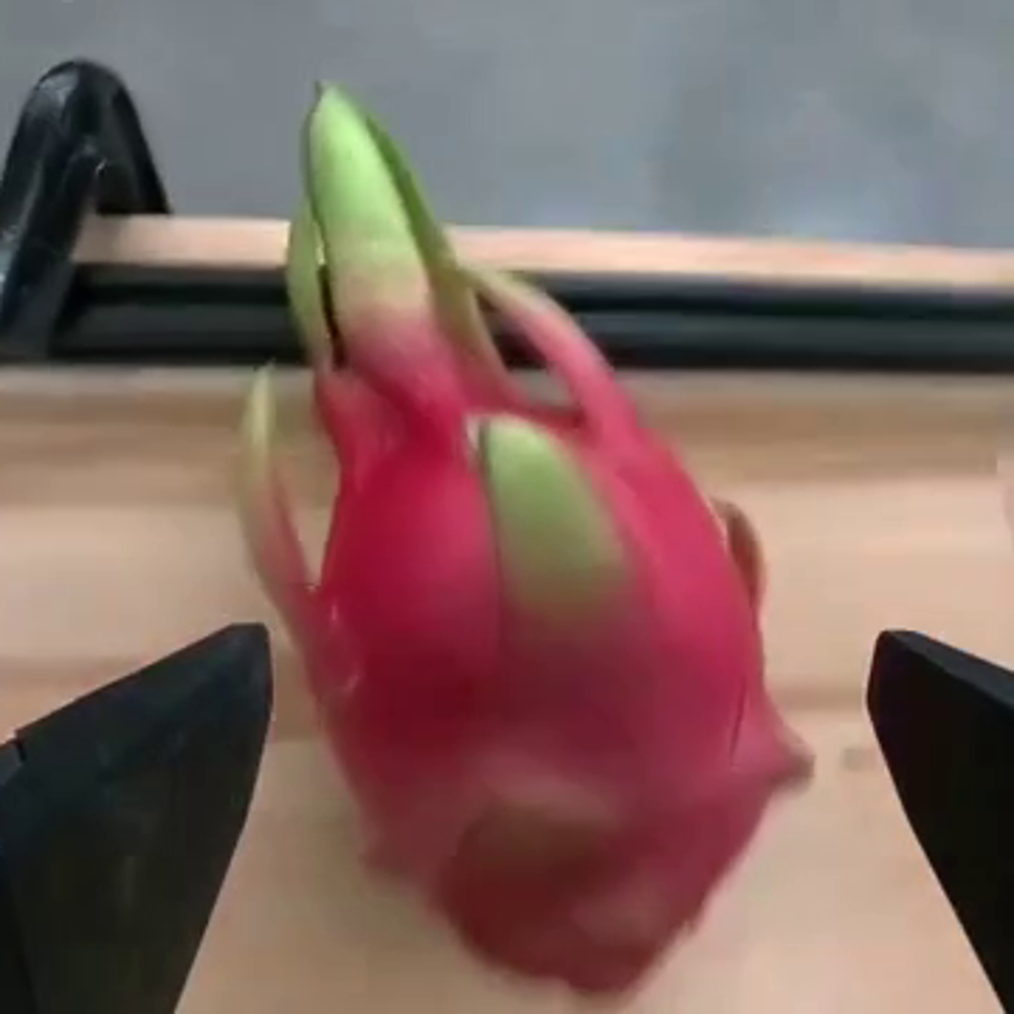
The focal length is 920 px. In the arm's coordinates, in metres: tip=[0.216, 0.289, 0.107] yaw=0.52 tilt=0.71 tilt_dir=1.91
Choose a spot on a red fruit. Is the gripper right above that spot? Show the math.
Red fruit: at (522, 621)
Going straight down, the gripper lands at: (506, 738)
Offset right in the image ~ 0.001 m
Offset up in the image ~ 0.020 m
Image right, in the arm's axes = (cos(yaw), sin(yaw)) = (cos(0.52), sin(0.52)) = (0.868, 0.497)
Image up, in the arm's axes = (-sin(yaw), cos(yaw)) = (-0.497, 0.868)
Move = offset right * image right + offset up * image up = 0.001 * (0.868, 0.497) + 0.020 * (-0.497, 0.868) = (-0.009, 0.018) m
Target = tip + move = (0.216, 0.289) + (-0.009, 0.018) = (0.207, 0.307) m
Distance to move = sqrt((-0.009)**2 + 0.018**2) = 0.02012 m
Lined up (within 0.02 m)? 0.02012 >= 0.02, so no
